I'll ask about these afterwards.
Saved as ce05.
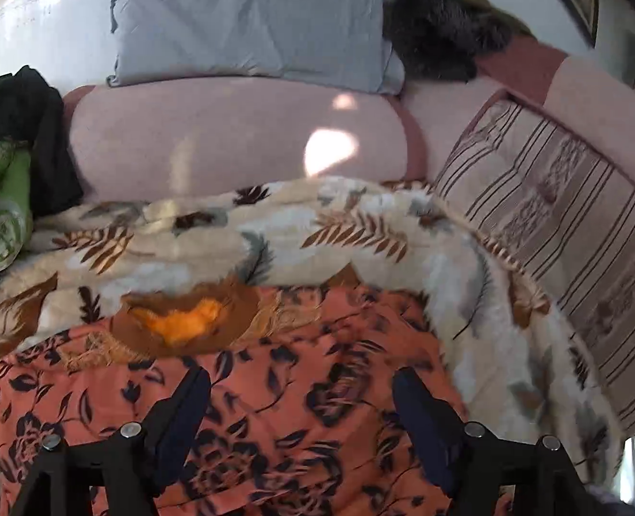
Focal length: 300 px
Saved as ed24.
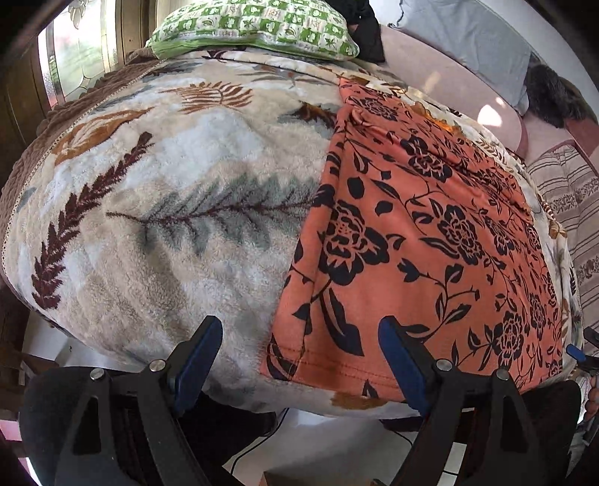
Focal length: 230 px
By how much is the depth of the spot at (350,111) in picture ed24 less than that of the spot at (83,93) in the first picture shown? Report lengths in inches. 4.0
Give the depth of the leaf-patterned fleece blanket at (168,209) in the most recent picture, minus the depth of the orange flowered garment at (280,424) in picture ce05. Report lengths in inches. -2.6
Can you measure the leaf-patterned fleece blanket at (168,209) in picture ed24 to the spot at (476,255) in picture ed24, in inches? 11.5
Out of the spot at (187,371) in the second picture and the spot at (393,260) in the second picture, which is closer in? spot at (187,371) in the second picture
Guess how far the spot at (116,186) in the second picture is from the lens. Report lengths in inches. 5.8
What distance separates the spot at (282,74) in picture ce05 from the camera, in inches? 19.6
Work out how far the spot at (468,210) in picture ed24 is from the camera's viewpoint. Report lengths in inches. 8.6
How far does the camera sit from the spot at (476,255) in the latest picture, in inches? 7.5
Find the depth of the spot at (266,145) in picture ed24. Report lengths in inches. 7.7
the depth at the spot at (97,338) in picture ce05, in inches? 8.8
